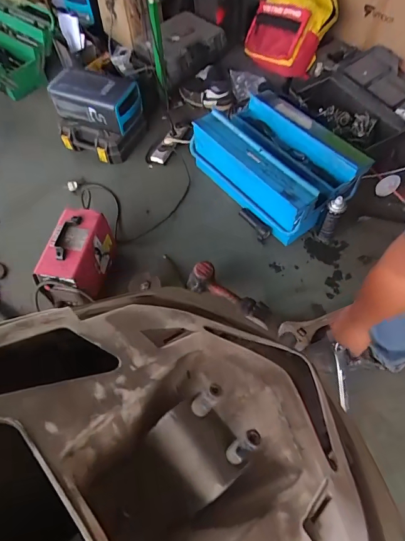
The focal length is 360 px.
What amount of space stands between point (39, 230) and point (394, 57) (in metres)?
1.623

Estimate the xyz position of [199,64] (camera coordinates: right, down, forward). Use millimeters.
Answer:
(-12, -843, 1497)

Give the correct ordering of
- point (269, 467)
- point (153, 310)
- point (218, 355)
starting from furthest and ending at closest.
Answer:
point (153, 310), point (218, 355), point (269, 467)

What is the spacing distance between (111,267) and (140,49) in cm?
97.0

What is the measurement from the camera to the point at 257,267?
1.282 m

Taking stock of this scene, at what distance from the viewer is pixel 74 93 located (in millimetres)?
1359

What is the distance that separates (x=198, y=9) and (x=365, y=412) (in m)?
1.731

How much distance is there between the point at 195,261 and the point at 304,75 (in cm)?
93.7

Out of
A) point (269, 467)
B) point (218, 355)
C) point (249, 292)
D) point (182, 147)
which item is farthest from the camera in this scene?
point (182, 147)

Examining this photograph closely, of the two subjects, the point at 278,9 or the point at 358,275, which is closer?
the point at 358,275

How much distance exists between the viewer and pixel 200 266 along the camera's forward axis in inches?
41.22

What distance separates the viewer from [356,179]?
1225 millimetres

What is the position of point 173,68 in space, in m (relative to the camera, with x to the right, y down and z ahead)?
(-0.116, -0.822, 1.486)

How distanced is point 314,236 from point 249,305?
1.376 feet

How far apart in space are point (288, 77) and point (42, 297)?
132.1cm

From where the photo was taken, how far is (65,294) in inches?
44.67

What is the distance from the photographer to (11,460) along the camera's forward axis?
26.6 cm

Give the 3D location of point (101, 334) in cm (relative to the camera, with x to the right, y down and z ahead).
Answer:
(-8.8, 5.5, 31.8)

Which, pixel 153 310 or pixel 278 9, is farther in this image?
pixel 278 9

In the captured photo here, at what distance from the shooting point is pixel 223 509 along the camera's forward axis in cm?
26.1

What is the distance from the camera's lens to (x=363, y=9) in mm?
1472

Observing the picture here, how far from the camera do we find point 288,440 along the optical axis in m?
0.294

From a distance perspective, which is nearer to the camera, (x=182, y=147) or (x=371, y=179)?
(x=371, y=179)
